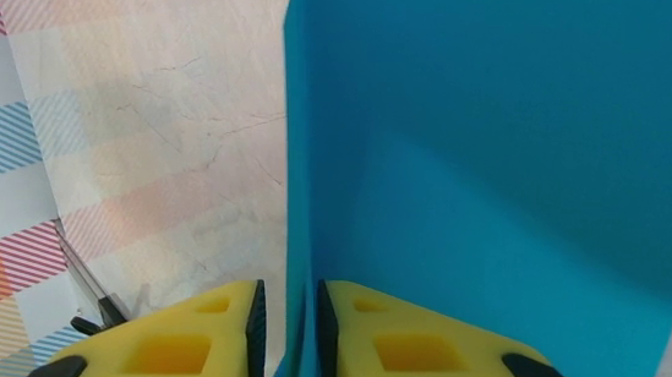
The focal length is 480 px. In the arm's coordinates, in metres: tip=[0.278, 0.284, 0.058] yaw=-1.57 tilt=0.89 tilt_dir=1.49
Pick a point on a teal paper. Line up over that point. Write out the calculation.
Teal paper: pixel (482, 97)
Where the gripper would land: (430, 219)
Error right in the image ≈ 0.009 m
Error up in the image ≈ 0.035 m
Image right, in the arm's axes = (cos(yaw), sin(yaw)) = (cos(-1.57), sin(-1.57)) = (0.001, -1.000)
Image up, in the arm's axes = (-sin(yaw), cos(yaw)) = (1.000, 0.001)
Move = error right × image right + error up × image up = 0.009 × (0.001, -1.000) + 0.035 × (1.000, 0.001) = (0.035, -0.009) m
Goal = tip + move = (0.278, 0.284) + (0.035, -0.009) = (0.313, 0.275) m
Length of the move = √(0.035² + (-0.009)²) = 0.036 m
Lined up before moving (within 0.02 m)? 0.036 ≥ 0.02, so no
